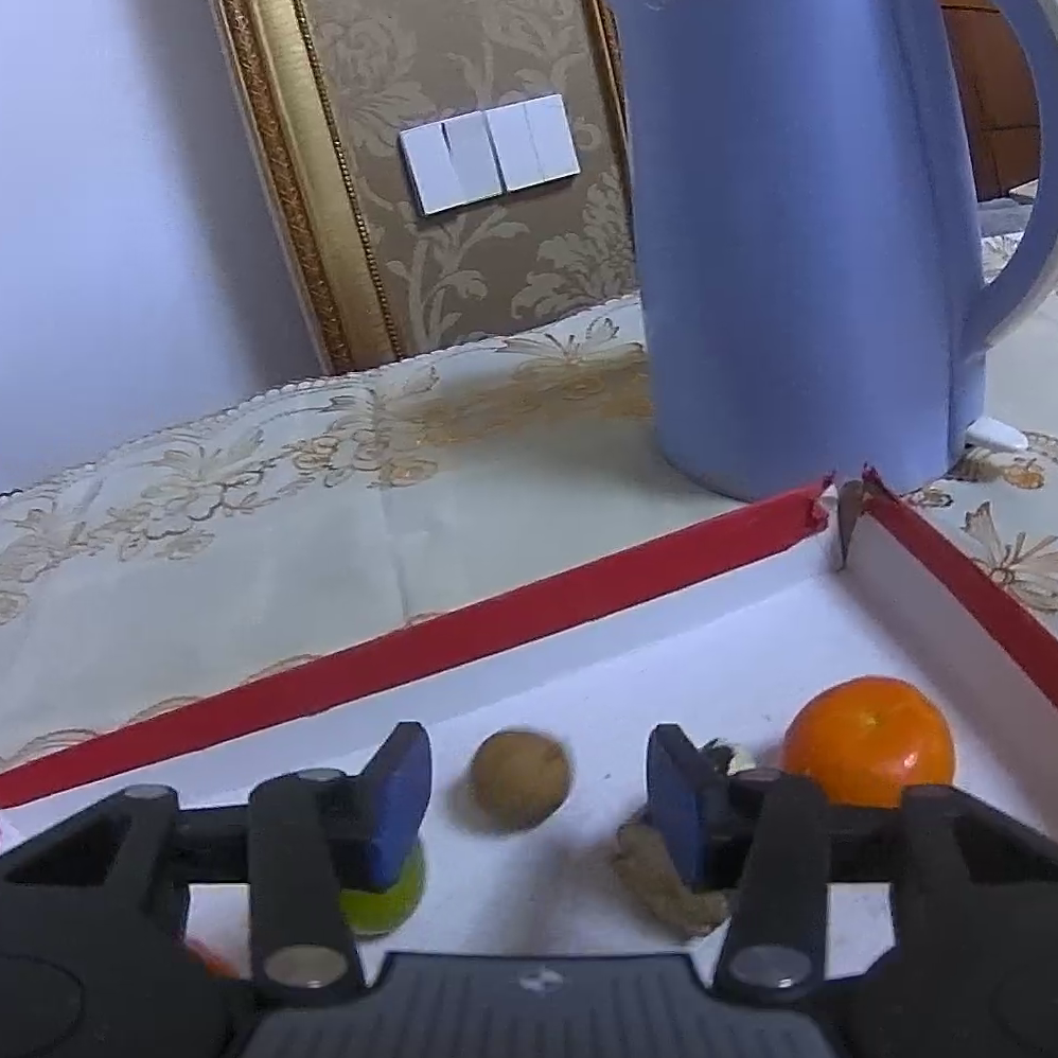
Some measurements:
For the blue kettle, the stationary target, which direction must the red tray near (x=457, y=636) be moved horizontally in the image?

Right

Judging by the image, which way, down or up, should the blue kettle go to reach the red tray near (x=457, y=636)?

Down

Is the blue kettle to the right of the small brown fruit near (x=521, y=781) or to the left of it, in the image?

Right

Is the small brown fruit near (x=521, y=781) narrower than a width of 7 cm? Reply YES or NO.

YES

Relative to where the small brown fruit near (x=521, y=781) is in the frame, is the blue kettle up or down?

Up

